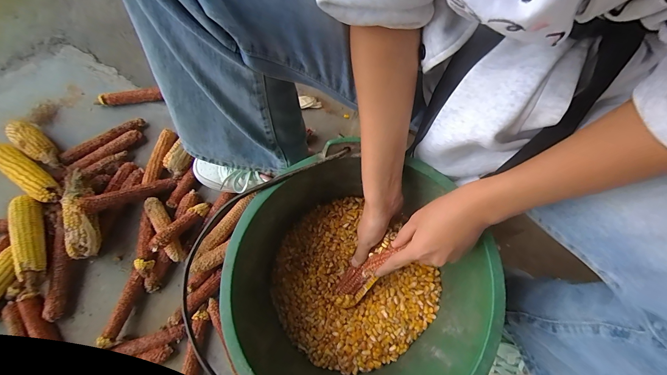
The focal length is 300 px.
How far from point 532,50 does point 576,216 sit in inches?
6.17

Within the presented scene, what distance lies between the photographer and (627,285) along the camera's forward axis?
24.8 centimetres

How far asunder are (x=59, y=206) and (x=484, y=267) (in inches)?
28.70

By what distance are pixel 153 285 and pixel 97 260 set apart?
13.7cm

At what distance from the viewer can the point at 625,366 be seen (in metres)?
0.263

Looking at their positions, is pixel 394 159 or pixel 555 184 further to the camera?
pixel 394 159

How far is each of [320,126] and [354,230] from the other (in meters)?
0.286

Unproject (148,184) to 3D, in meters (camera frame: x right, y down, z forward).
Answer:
(-0.369, -0.005, 0.588)

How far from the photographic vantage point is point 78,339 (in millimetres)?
533

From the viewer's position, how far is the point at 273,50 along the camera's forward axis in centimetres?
29.5

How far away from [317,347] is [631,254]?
1.219ft

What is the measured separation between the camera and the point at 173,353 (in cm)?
50.8

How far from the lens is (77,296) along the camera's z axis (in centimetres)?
54.6

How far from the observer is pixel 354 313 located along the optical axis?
45.8 centimetres

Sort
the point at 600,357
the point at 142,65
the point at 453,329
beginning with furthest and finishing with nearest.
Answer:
1. the point at 142,65
2. the point at 453,329
3. the point at 600,357

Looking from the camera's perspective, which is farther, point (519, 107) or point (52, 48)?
point (52, 48)

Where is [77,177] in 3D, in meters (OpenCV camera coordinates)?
(-0.502, -0.019, 0.574)

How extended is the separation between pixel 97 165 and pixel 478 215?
2.353 feet

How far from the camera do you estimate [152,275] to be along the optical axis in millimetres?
532

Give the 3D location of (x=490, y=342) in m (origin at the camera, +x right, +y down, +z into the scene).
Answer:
(0.160, 0.159, 0.308)

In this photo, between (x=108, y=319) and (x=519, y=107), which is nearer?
(x=519, y=107)

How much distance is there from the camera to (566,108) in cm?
25.4

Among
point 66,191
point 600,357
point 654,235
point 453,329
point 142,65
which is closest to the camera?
point 654,235
